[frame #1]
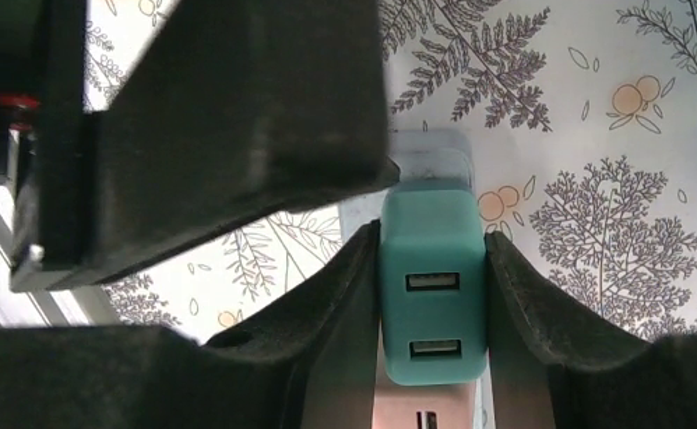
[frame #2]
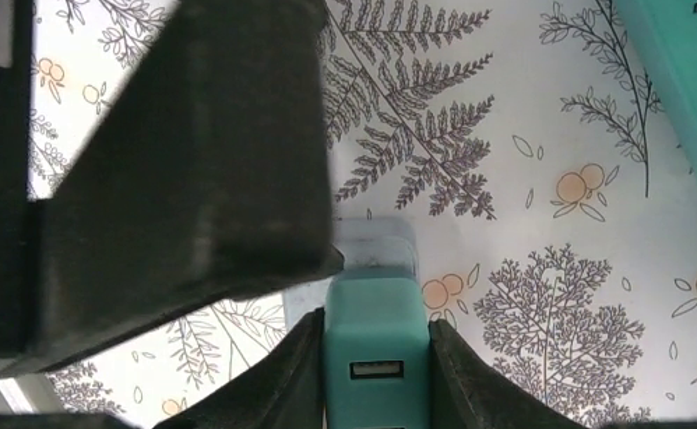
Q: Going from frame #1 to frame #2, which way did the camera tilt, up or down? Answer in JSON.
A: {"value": "up"}
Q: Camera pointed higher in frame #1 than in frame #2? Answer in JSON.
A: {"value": "no"}
